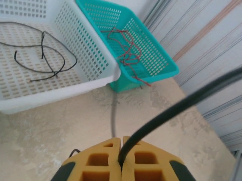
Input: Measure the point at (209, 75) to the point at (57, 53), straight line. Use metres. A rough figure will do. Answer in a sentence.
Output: The distance from the point at (209, 75) to the point at (57, 53) is 0.61 m.
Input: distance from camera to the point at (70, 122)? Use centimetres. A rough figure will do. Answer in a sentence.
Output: The distance from the camera to the point at (70, 122) is 32 cm.
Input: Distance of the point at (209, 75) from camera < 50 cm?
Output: no
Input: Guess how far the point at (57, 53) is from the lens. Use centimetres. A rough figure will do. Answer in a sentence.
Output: The depth of the point at (57, 53) is 41 cm.
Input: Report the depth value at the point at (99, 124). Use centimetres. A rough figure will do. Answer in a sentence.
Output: Measured from the camera, the point at (99, 124) is 36 cm away.
